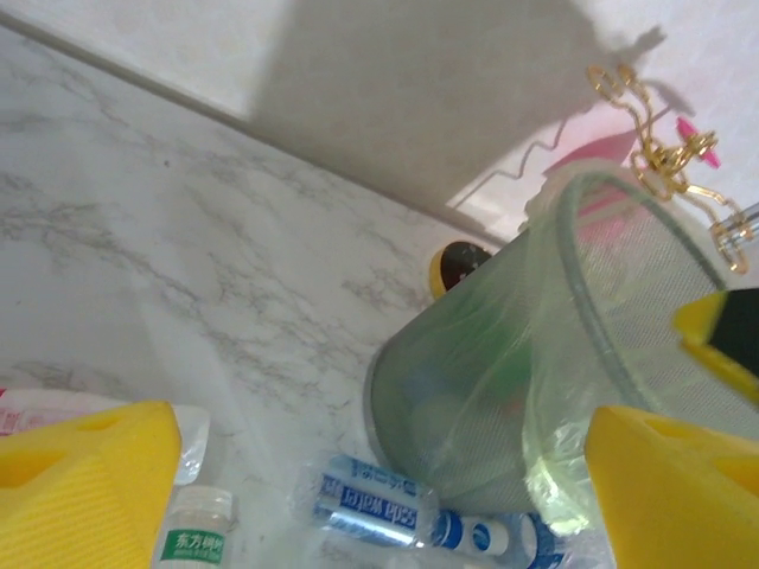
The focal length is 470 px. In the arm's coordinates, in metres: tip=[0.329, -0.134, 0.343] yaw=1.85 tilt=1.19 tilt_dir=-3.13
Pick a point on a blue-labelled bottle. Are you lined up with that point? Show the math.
Blue-labelled bottle: pixel (375, 499)
Going straight down, the gripper lands at: (121, 539)
Gap right in the image ≈ 0.175 m
Gap up in the image ≈ 0.037 m
Image right, in the arm's axes = (cos(yaw), sin(yaw)) = (cos(1.85), sin(1.85)) = (-0.276, 0.961)
Image up, in the arm's axes = (-sin(yaw), cos(yaw)) = (-0.961, -0.276)
Move = gap right × image right + gap up × image up = 0.175 × (-0.276, 0.961) + 0.037 × (-0.961, -0.276) = (-0.084, 0.158) m
New position = tip + move = (0.329, -0.134) + (-0.084, 0.158) = (0.245, 0.024) m
Length of the move = √((-0.084)² + 0.158²) = 0.179 m
Lined up (within 0.02 m)? 0.179 ≥ 0.02, so no
